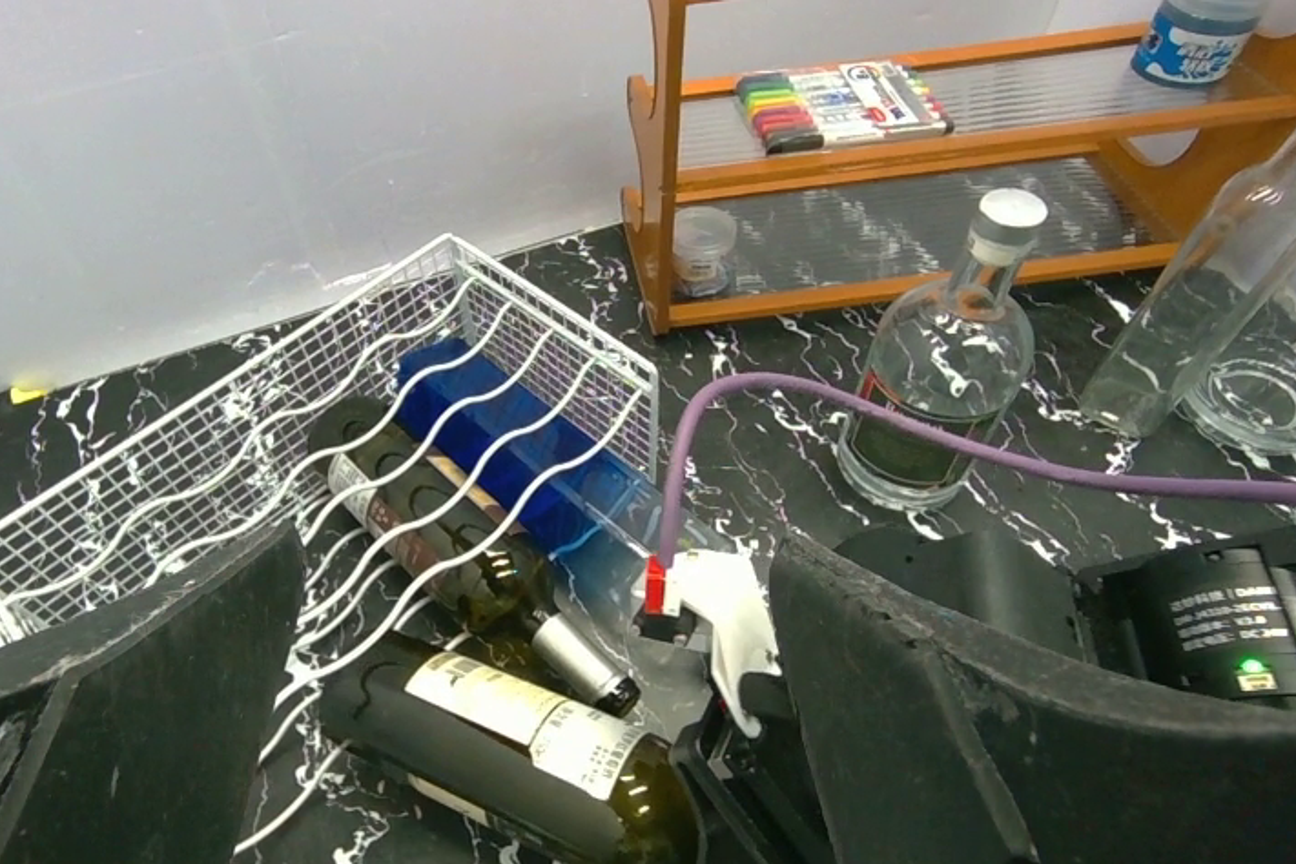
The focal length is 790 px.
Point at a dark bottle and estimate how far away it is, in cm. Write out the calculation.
Position in the image: (533, 764)
Opposite edges: (486, 824), (550, 693)
Apparent span = √((550 - 486)² + (824 - 693)²) = 146 px
Actual span ≈ 7.4 cm
Depth = focal length × actual span / apparent span = 790 × 7.4 / 146 = 40.0 cm
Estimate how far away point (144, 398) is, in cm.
70.3
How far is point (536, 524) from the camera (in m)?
0.539
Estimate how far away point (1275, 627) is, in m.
0.220
